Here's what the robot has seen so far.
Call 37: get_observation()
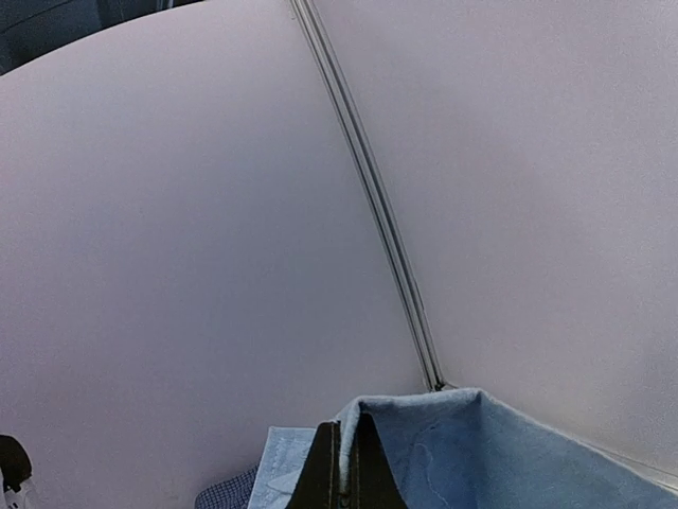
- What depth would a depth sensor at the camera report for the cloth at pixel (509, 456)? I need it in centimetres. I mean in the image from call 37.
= 12.5
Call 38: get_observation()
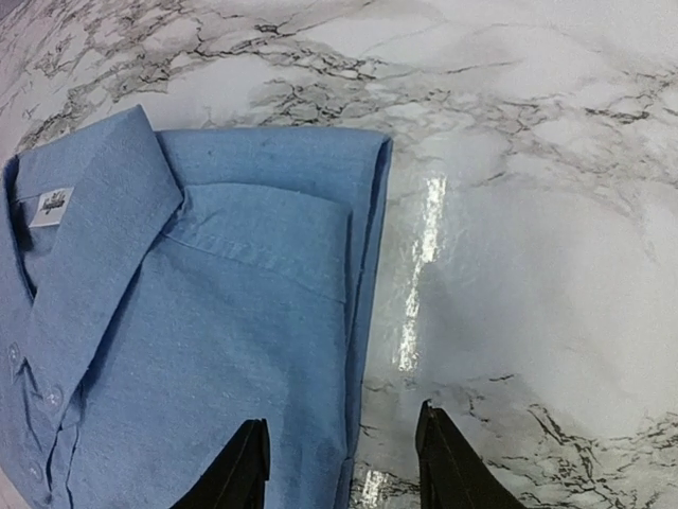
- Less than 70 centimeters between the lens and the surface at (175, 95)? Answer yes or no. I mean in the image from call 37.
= yes
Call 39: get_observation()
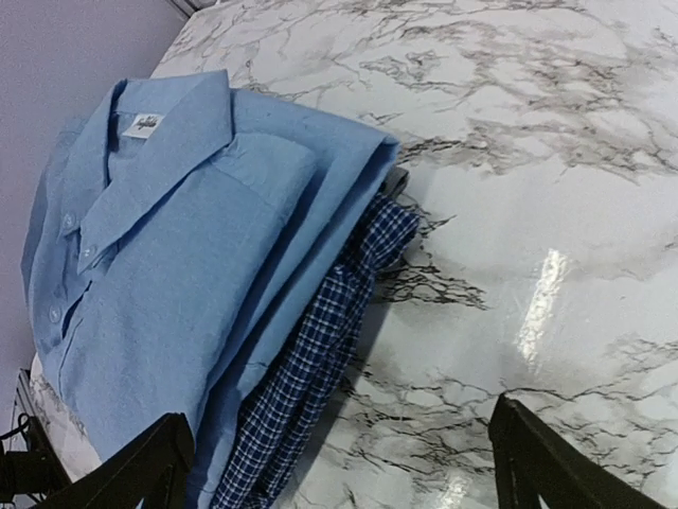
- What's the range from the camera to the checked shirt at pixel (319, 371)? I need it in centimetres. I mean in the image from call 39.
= 16.2
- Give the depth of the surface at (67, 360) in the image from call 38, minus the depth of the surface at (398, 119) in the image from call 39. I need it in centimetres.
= -12.5
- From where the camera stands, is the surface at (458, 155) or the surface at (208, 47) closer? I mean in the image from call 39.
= surface at (458, 155)
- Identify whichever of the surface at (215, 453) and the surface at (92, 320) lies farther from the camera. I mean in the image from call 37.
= surface at (215, 453)
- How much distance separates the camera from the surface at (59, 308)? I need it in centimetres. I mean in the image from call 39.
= 19.2
